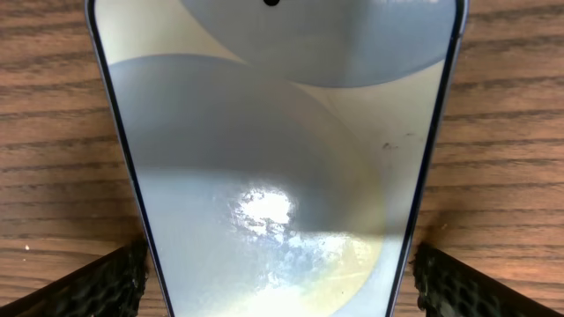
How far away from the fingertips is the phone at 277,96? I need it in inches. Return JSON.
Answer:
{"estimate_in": 2.2}
